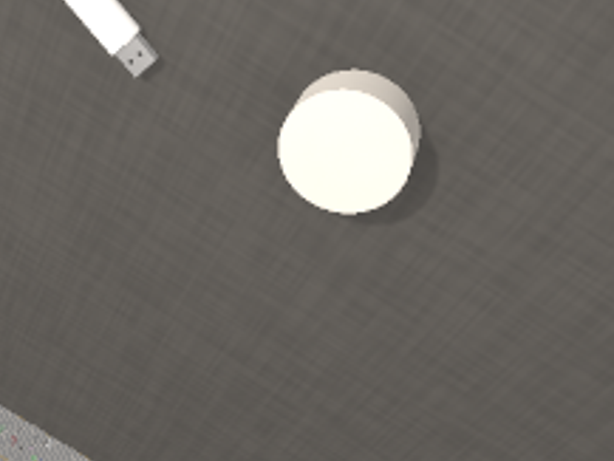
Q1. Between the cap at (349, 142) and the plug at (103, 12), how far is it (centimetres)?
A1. Approx. 10.6 centimetres.

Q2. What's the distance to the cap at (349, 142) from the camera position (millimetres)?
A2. Approx. 333 millimetres.

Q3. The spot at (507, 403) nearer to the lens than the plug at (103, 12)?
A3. No.

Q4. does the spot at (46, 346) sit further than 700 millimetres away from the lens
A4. No.

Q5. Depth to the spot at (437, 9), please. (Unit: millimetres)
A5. Approx. 323 millimetres.

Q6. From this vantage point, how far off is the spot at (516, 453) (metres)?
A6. Approx. 0.412 metres.

